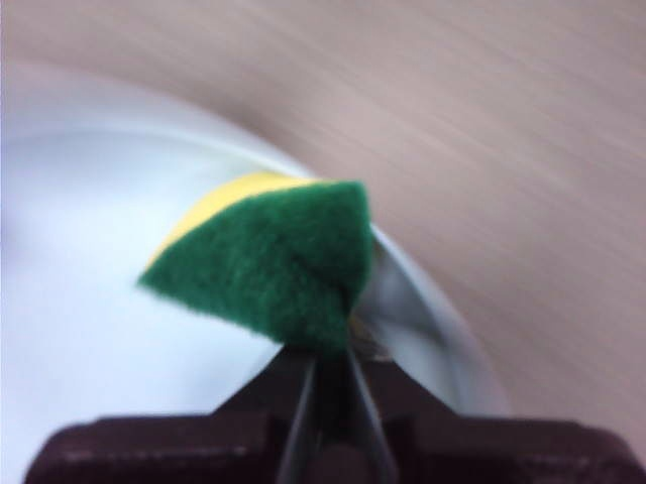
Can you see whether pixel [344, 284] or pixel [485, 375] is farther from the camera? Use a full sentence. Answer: Given pixel [344, 284] and pixel [485, 375], the farther one from the lens is pixel [485, 375].
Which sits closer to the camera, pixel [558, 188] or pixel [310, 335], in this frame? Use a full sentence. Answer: Depth-wise, of pixel [558, 188] and pixel [310, 335], the nearer is pixel [310, 335].
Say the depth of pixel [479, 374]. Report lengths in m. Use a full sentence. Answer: Measured from the camera, pixel [479, 374] is 0.326 m away.
